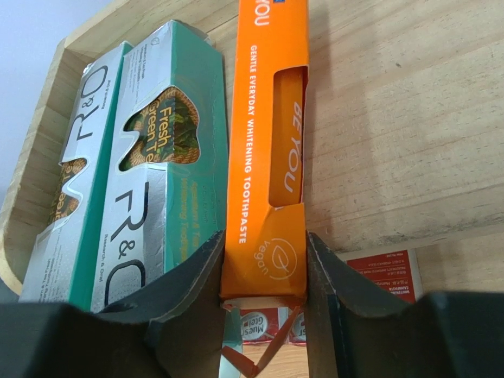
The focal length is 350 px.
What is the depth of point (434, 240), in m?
0.138
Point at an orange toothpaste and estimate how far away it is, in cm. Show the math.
Location: (267, 123)
Opposite edges: (228, 186), (303, 190)
Apparent span = √((303 - 228)² + (190 - 186)²) = 75 px
Actual span ≈ 2.5 cm
Distance from the camera = focal length · actual span / apparent span = 350 · 2.5 / 75 = 11.7 cm
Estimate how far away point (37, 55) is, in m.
0.368
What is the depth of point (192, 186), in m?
0.172
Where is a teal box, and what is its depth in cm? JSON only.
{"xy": [174, 163], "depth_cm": 17.0}
